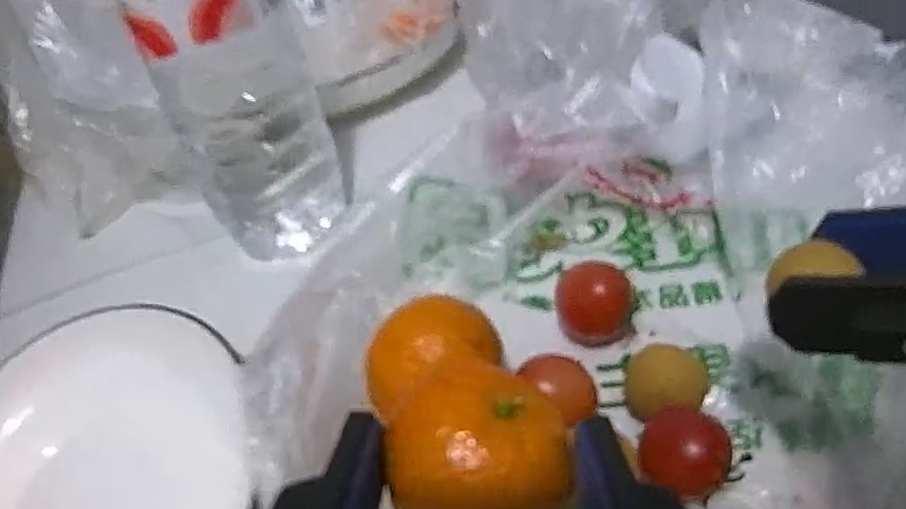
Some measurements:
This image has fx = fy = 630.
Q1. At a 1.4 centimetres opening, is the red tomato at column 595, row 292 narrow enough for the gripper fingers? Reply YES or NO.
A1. NO

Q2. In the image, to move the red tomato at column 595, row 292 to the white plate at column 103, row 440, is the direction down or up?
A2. down

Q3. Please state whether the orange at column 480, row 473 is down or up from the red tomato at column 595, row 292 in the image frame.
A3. down

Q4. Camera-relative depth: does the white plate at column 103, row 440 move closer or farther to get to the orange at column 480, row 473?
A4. closer

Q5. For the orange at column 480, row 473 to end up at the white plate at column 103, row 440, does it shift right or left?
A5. left

